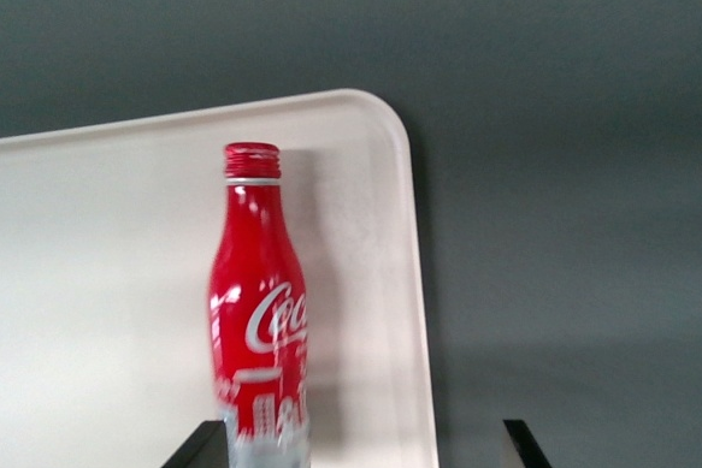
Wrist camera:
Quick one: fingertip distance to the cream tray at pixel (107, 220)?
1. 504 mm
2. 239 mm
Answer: 2
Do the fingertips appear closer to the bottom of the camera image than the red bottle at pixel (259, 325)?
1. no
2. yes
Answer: 2
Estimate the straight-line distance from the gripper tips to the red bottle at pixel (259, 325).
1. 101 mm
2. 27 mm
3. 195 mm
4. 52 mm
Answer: 1
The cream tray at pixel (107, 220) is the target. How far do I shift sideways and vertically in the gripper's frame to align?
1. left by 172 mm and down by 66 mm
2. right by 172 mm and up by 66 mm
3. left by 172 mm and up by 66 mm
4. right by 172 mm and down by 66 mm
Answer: 3
